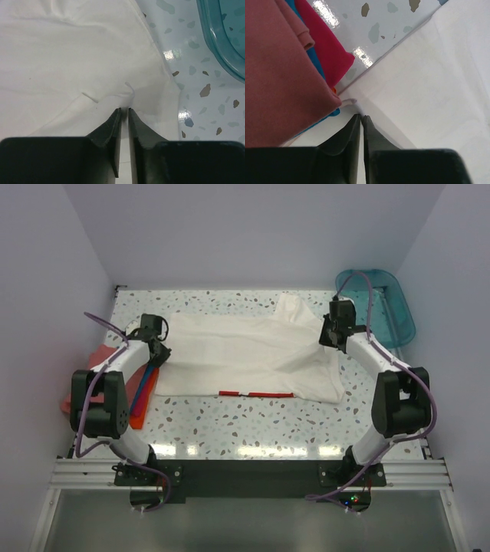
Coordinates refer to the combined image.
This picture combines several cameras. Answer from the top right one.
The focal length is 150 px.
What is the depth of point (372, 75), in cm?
18.6
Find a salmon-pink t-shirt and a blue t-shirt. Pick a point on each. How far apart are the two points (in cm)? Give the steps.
Salmon-pink t-shirt: pixel (279, 76), depth ≈ 8.0 cm
Blue t-shirt: pixel (319, 65), depth ≈ 13.2 cm
Difference across the image ≈ 1.6 cm
Depth difference = 13.2 - 8.0 = 5.2 cm
Distance = sqrt(difference across the image^2 + depth difference^2) = sqrt(1.6^2 + 5.2^2) = 5.4 cm
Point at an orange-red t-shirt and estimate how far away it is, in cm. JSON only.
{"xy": [327, 50], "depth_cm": 13.6}
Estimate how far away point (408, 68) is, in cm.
19.4
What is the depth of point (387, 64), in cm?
18.6
